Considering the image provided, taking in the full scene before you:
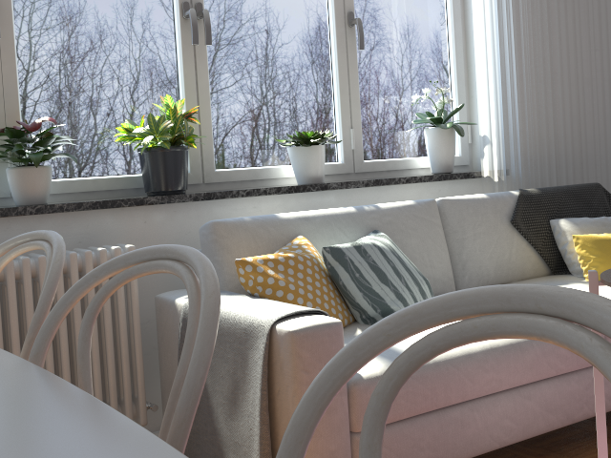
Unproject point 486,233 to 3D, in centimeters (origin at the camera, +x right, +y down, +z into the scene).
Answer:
(76, 2, 354)

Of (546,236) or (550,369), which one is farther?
(546,236)

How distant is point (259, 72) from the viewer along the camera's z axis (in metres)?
3.69

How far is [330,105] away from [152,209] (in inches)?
43.2

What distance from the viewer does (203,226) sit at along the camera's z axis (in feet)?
9.92

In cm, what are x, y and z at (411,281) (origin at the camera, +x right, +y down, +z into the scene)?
(38, 19, 298)

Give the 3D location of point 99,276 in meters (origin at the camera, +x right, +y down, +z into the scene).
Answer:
(-0.28, 0.06, 1.19)

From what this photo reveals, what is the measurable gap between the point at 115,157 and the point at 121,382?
0.91 meters

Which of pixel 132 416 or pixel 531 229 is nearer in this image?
pixel 132 416

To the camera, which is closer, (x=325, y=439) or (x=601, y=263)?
(x=325, y=439)

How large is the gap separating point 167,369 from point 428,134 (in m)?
1.76

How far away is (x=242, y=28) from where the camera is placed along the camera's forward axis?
3638 millimetres

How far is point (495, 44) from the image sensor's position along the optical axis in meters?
3.95

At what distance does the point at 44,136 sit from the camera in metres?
3.10

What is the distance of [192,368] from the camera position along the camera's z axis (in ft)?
3.03

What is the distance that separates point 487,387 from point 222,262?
3.27 ft

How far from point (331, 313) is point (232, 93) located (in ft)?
4.17

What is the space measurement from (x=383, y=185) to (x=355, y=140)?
0.33m

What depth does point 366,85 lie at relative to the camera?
13.1 feet

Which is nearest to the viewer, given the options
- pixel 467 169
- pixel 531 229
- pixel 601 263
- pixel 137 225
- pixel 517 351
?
pixel 517 351

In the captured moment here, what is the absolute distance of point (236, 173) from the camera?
360 centimetres

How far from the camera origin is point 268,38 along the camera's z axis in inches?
146

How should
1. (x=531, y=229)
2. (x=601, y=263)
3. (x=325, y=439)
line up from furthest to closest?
(x=531, y=229)
(x=601, y=263)
(x=325, y=439)
